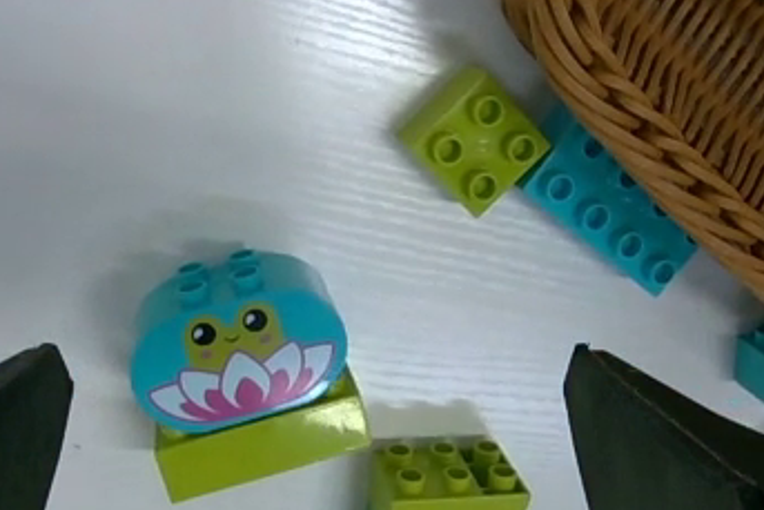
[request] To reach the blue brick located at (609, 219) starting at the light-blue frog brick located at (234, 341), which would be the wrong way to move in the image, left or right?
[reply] left
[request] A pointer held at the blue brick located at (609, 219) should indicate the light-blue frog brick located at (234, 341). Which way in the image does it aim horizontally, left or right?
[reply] left
